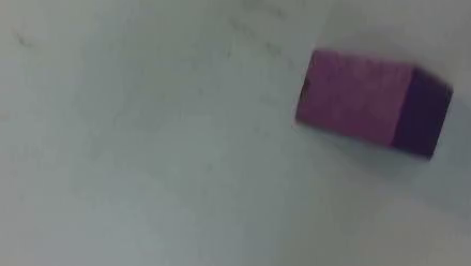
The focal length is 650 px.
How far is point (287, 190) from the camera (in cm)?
26.7
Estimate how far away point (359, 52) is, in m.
0.26
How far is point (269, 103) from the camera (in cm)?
26.3
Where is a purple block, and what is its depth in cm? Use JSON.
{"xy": [389, 104], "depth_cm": 23.9}
